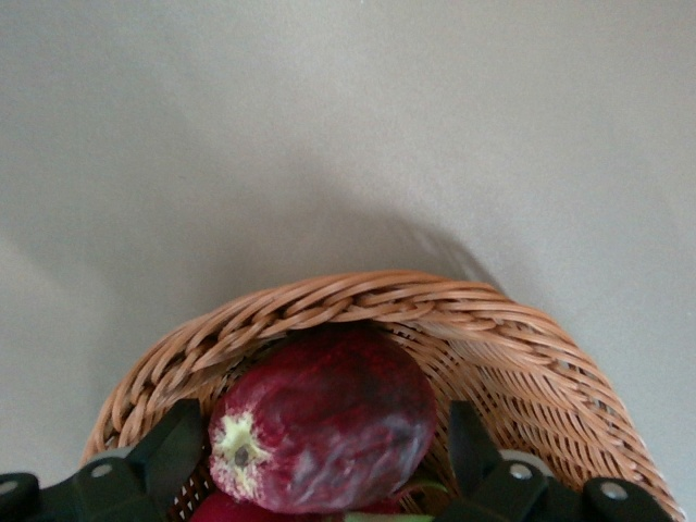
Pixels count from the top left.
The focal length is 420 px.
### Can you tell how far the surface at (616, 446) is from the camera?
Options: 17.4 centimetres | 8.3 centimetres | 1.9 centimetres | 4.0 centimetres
17.4 centimetres

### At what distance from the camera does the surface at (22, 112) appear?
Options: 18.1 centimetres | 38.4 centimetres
18.1 centimetres

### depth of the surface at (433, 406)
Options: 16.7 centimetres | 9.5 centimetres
16.7 centimetres

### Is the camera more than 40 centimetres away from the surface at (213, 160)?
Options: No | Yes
No

